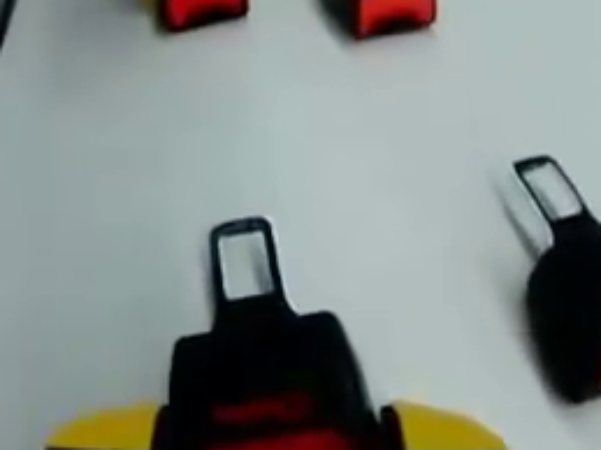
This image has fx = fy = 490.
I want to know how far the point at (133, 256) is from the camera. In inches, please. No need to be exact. approximately 7 in
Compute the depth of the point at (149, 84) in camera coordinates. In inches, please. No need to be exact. approximately 9 in
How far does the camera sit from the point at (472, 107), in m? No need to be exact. approximately 0.21 m
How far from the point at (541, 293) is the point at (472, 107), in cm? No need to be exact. approximately 10 cm
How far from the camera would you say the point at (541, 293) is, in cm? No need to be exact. approximately 14 cm
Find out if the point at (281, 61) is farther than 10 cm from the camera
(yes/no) yes
